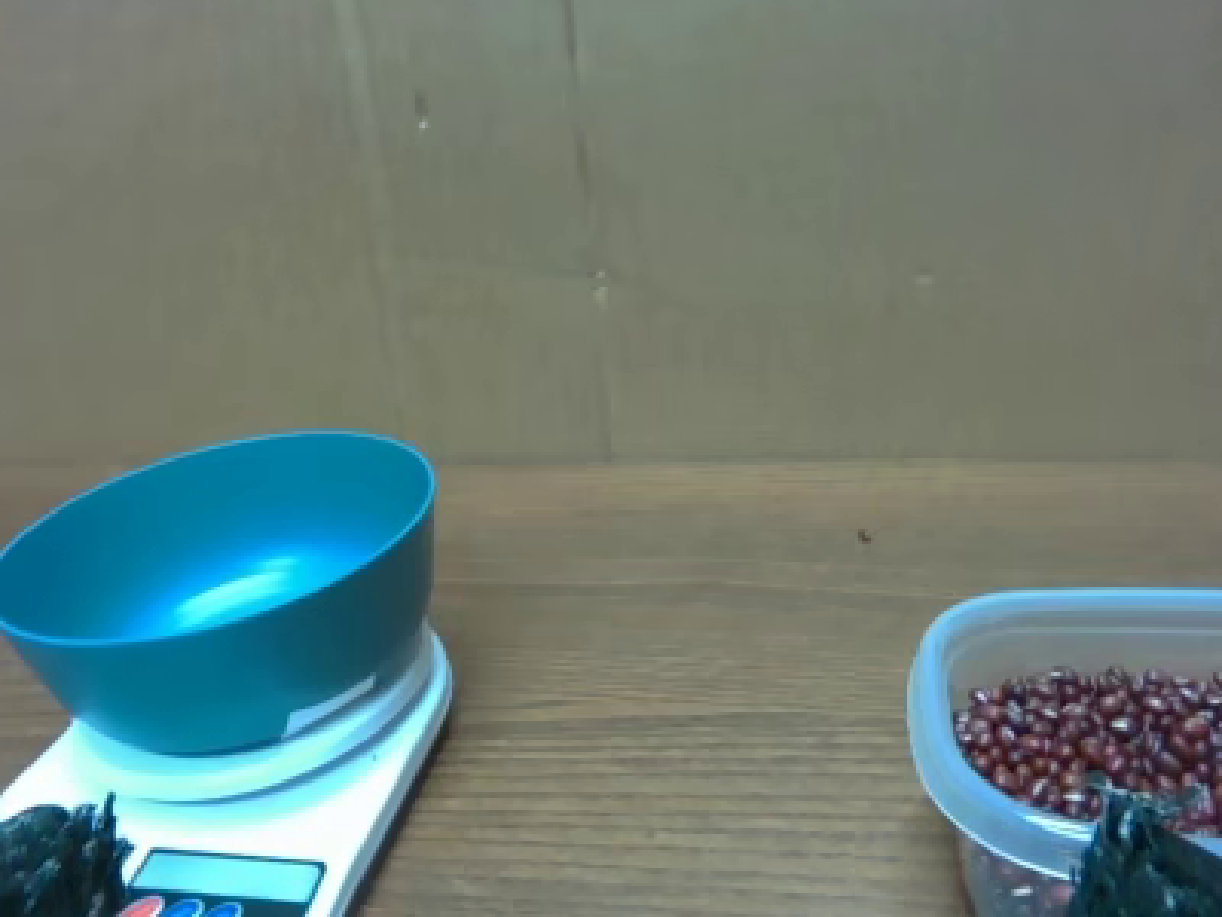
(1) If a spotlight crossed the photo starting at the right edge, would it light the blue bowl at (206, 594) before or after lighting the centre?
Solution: After
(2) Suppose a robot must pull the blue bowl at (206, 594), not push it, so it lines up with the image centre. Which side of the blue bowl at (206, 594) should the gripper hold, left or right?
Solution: Right
